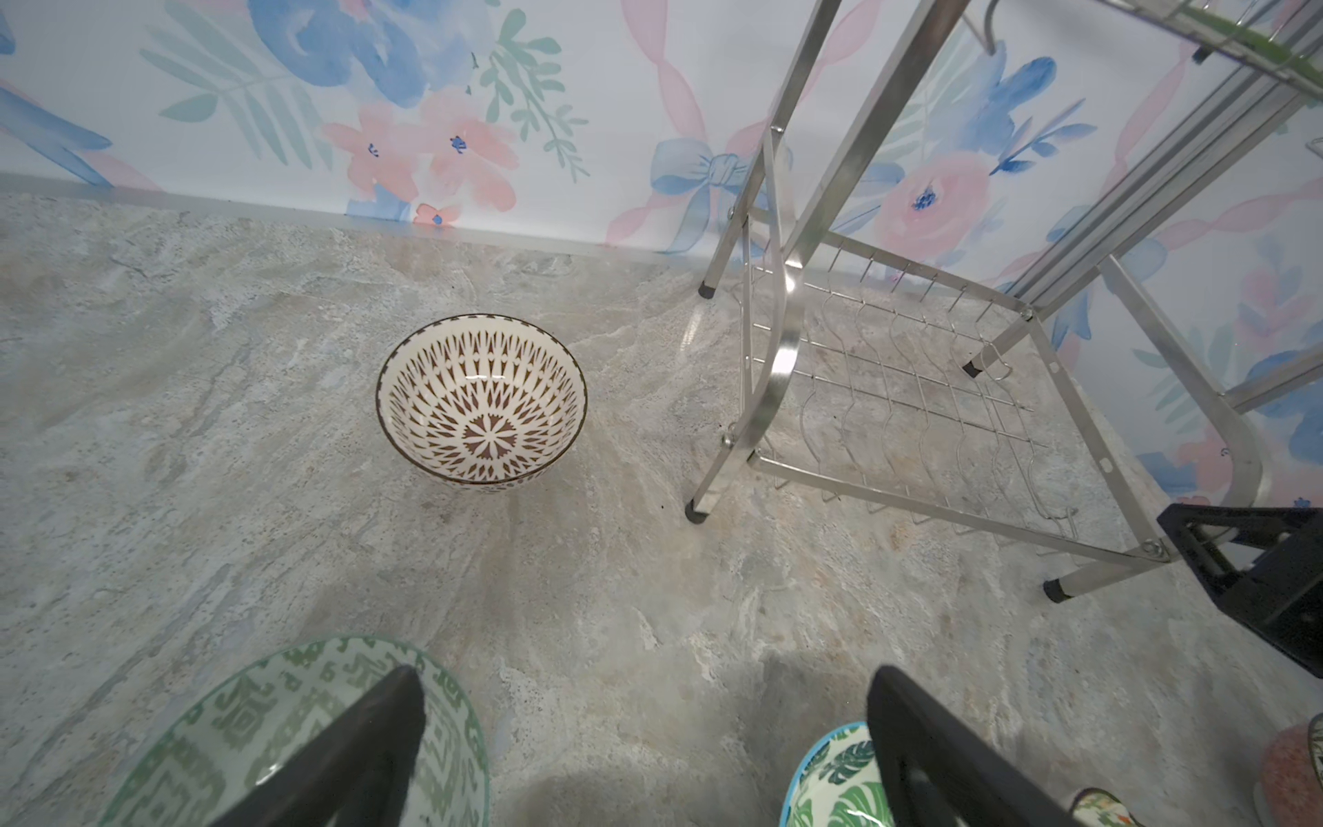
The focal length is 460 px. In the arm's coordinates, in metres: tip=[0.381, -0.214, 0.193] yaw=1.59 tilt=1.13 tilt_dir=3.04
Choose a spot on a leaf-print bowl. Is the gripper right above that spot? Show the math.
Leaf-print bowl: at (264, 713)
Where the gripper would land: (556, 758)
Offset right in the picture ≈ -0.123 m
Offset up in the picture ≈ 0.011 m
Picture right, in the arm's axes = (cos(yaw), sin(yaw)) = (cos(1.59), sin(1.59)) = (-0.019, 1.000)
Picture up, in the arm's axes = (-sin(yaw), cos(yaw)) = (-1.000, -0.019)
Move = offset right · picture right + offset up · picture up = -0.123 · (-0.019, 1.000) + 0.011 · (-1.000, -0.019) = (-0.009, -0.123) m
Goal = tip + move = (0.381, -0.214) + (-0.009, -0.123) = (0.372, -0.337) m
Distance to move = √((-0.009)² + (-0.123)²) = 0.123 m
Lined up (within 0.02 m)? 0.123 ≥ 0.02, so no
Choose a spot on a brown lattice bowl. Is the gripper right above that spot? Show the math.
Brown lattice bowl: at (479, 386)
Where the gripper would land: (556, 758)
Offset right in the picture ≈ -0.075 m
Offset up in the picture ≈ 0.193 m
Picture right, in the arm's axes = (cos(yaw), sin(yaw)) = (cos(1.59), sin(1.59)) = (-0.019, 1.000)
Picture up, in the arm's axes = (-sin(yaw), cos(yaw)) = (-1.000, -0.019)
Move = offset right · picture right + offset up · picture up = -0.075 · (-0.019, 1.000) + 0.193 · (-1.000, -0.019) = (-0.192, -0.079) m
Goal = tip + move = (0.381, -0.214) + (-0.192, -0.079) = (0.189, -0.293) m
Distance to move = √((-0.192)² + (-0.079)²) = 0.208 m
Lined up (within 0.02 m)? 0.208 ≥ 0.02, so no
